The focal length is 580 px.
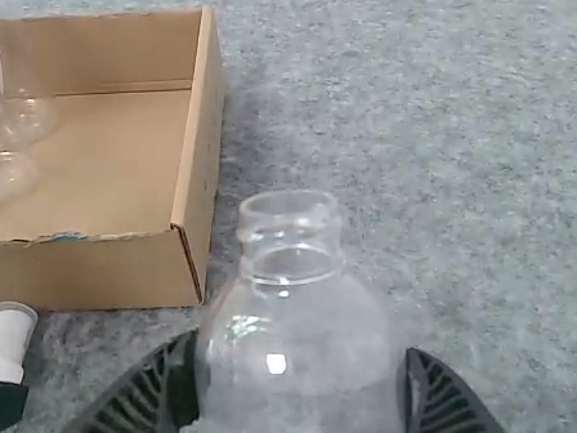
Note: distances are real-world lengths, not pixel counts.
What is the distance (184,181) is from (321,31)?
0.655 ft

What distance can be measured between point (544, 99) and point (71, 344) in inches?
10.56

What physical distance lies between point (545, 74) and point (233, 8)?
0.697ft

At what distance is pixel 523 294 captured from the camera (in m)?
0.23

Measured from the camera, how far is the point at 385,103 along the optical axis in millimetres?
324

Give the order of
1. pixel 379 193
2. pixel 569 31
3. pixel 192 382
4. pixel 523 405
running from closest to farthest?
1. pixel 192 382
2. pixel 523 405
3. pixel 379 193
4. pixel 569 31

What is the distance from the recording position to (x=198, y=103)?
0.828 ft

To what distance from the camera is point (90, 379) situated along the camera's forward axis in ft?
0.74

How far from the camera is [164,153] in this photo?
1.014ft

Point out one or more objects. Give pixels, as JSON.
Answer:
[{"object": "open bottle", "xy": [290, 321]}]

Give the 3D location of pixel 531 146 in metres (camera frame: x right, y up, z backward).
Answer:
(0.121, 0.035, -0.291)

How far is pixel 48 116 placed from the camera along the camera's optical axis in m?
0.34

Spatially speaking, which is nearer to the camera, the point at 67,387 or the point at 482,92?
the point at 67,387

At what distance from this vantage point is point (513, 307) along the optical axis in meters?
0.23

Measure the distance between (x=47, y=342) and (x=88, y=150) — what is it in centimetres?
11.8

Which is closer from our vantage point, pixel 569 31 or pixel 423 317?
pixel 423 317

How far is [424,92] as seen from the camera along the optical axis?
0.33 m

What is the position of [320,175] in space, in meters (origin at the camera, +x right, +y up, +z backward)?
(0.016, 0.020, -0.287)
